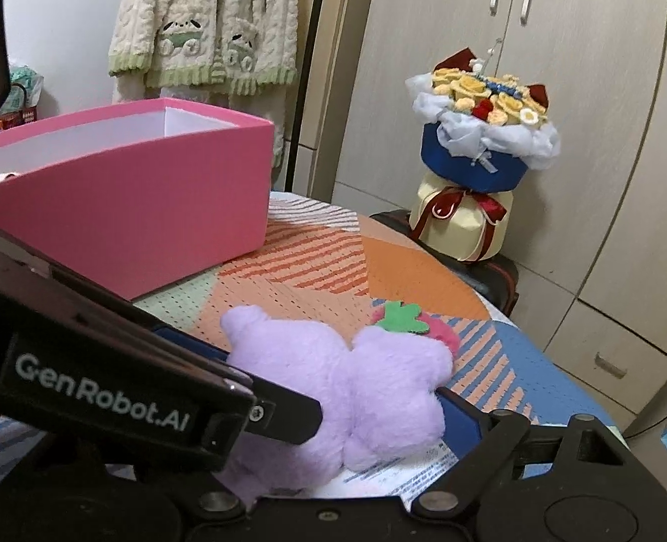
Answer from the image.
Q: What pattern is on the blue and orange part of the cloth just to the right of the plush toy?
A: Diagonal stripes
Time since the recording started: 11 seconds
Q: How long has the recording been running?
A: The recording has been running for 11 seconds.
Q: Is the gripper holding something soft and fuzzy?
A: Yes, it is.
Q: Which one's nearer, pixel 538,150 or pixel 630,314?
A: Pixel 538,150, it seems.
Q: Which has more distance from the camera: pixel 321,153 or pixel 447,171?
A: The more distant is pixel 321,153.
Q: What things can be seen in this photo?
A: There is a purple plush toy in a gripper, a pink box, a patterned cloth, a bouquet, hanging fluffy garments and pale cabinets.
